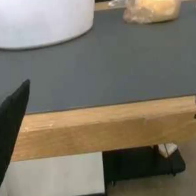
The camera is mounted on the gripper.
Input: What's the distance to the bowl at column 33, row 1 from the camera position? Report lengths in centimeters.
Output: About 31.0cm
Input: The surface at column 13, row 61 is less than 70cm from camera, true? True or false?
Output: True
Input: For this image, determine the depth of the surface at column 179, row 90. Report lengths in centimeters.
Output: About 20.6cm
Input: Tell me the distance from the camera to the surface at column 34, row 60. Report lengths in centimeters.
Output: About 30.9cm
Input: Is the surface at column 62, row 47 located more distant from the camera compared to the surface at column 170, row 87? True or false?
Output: True
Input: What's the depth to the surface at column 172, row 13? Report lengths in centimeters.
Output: About 39.4cm
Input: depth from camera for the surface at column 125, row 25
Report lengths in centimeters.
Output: About 41.6cm
